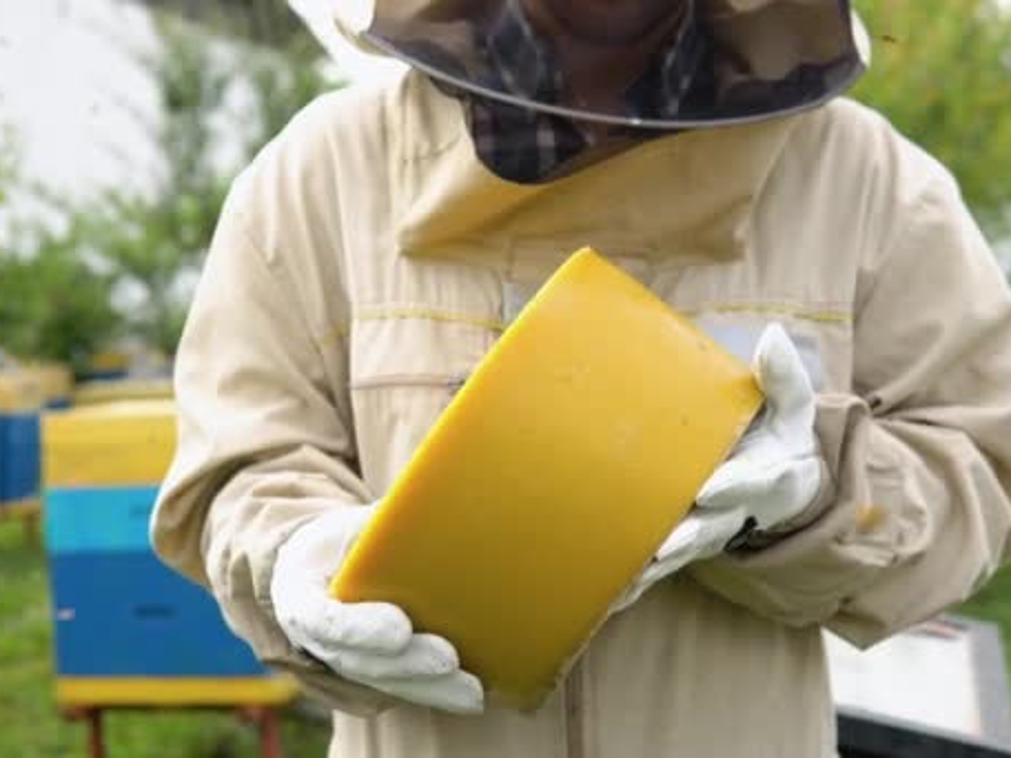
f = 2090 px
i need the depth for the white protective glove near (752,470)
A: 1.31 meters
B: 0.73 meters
A
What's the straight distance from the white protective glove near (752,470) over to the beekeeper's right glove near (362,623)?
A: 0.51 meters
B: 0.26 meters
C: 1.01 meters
B
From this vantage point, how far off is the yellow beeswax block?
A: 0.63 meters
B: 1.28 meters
B
